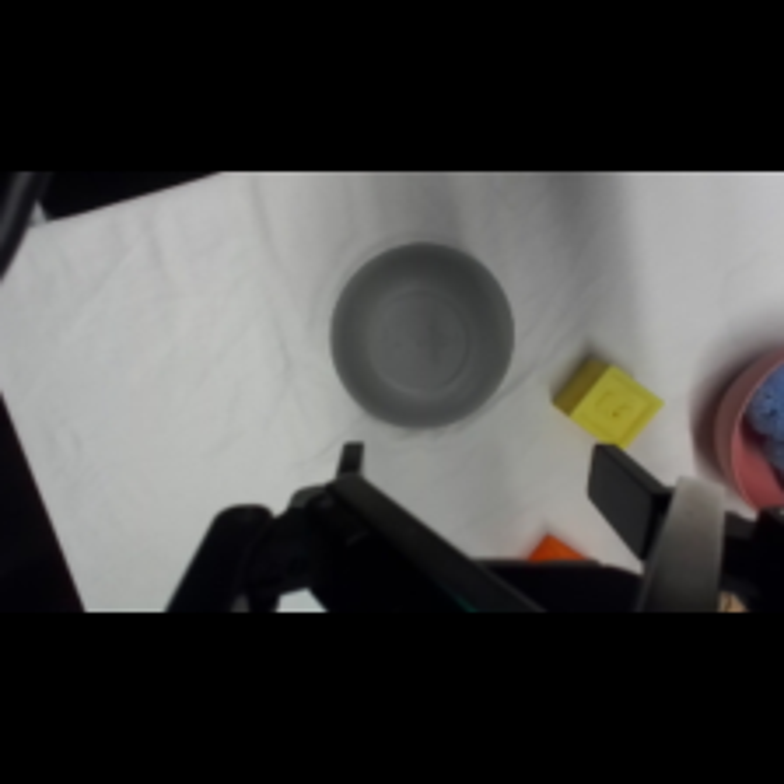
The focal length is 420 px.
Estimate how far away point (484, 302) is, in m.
0.362
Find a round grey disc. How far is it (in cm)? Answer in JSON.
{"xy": [421, 334], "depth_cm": 34.6}
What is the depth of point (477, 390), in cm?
37.0
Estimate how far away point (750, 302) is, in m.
0.378
